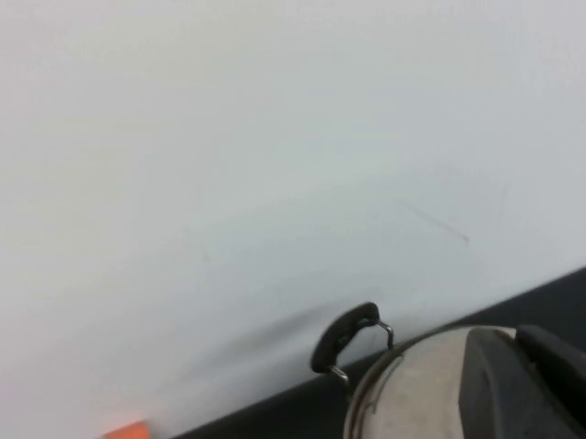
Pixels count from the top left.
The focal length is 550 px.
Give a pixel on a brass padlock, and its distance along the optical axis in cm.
no brass padlock visible
Guess how far point <394, 311> is from the lens. In cm, please. Number only.
62.4
Find the back handle. Give the pixel, then the depth in cm.
<344, 335>, 49.0 cm
